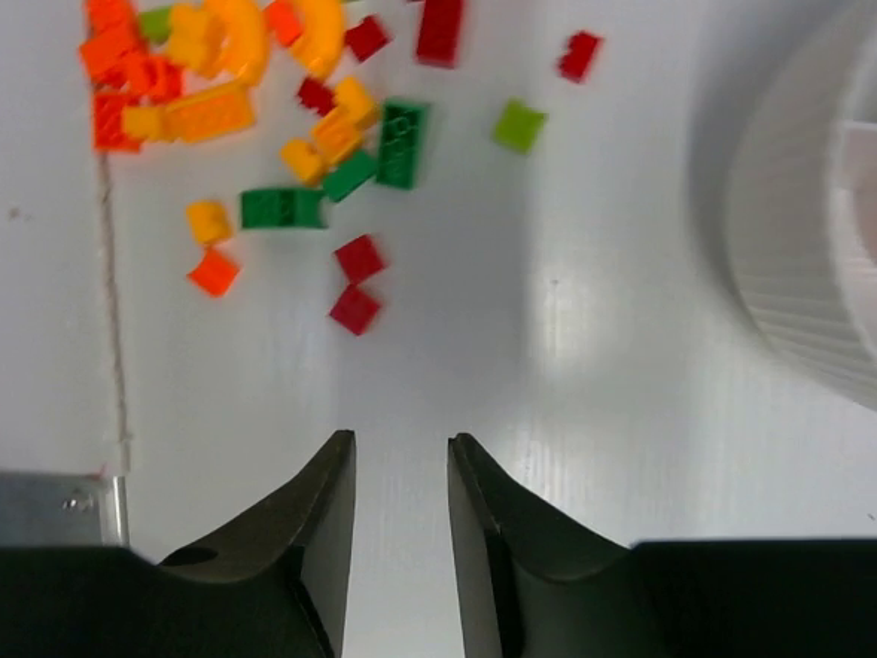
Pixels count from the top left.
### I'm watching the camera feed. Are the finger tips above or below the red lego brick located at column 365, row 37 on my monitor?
below

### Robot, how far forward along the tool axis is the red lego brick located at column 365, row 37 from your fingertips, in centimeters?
16.7 centimeters

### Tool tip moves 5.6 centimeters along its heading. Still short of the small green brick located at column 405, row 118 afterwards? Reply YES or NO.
YES

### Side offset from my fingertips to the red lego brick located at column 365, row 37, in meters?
0.014 meters left

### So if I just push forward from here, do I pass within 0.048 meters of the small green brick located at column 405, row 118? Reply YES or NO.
YES

